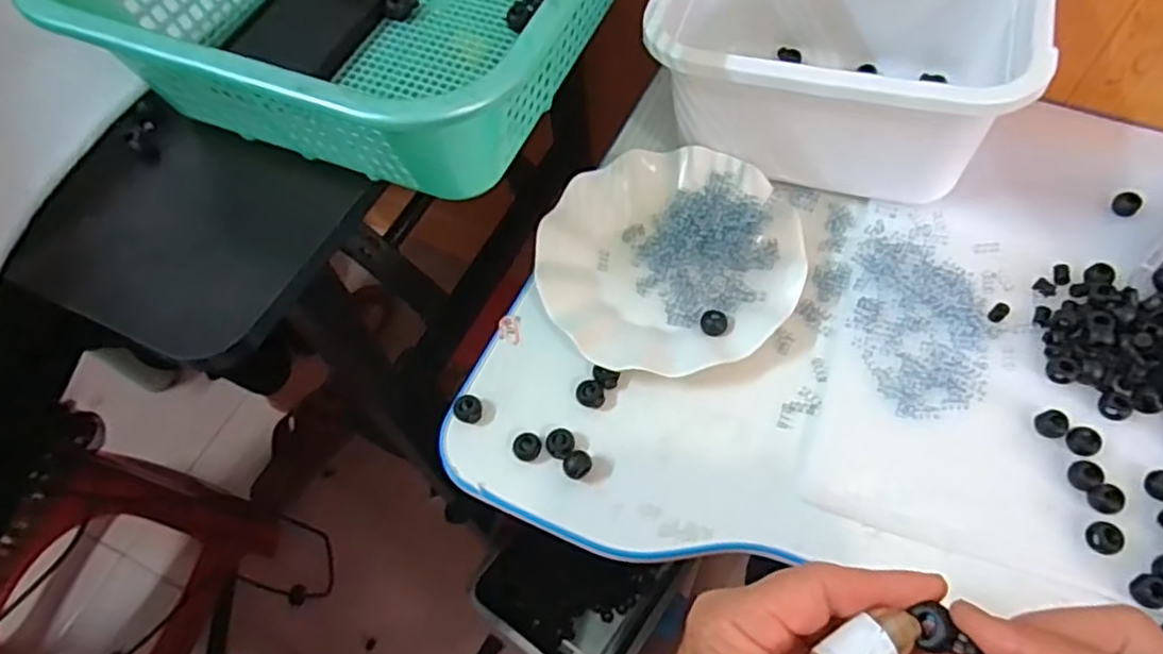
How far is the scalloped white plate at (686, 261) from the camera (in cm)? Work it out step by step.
Endpoints: (535, 261), (807, 261)
Actual span ≈ 19.3 cm
Span in pixels = 807 − 535 = 272 px
Focal length ≈ 680 px
Distance = focal length × actual span ÷ span in pixels = 680 × 19.3 ÷ 272 = 48.2 cm
